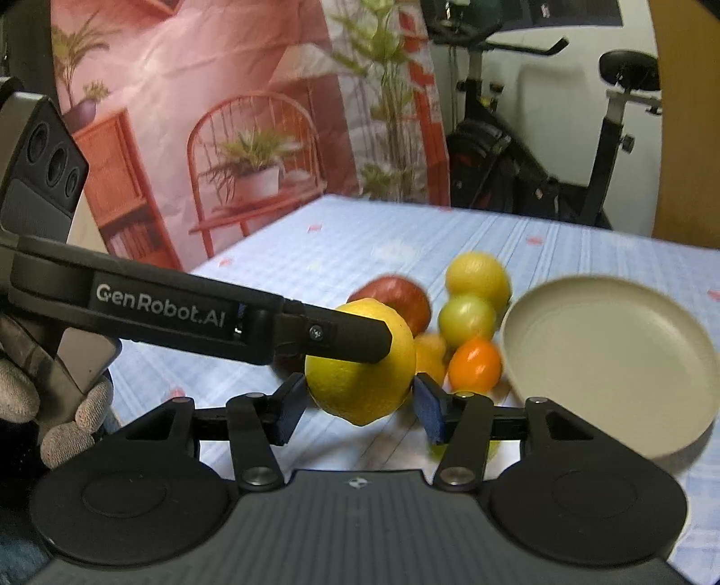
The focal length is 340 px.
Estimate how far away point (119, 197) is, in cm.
77.3
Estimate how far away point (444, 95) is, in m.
1.35
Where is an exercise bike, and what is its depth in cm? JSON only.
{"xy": [496, 173], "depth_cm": 112.2}
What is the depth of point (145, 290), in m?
0.06
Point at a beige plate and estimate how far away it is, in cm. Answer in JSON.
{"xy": [608, 348], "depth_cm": 21.3}
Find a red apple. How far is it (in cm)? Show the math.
Location: (393, 291)
Edge pixels: (366, 284), (430, 318)
Span in the image = sqrt((430 - 366)**2 + (318 - 284)**2) = 72 px
Actual span ~ 5.7 cm
Distance = focal length * actual span / span in the image = 340 * 5.7 / 72 = 26.9 cm
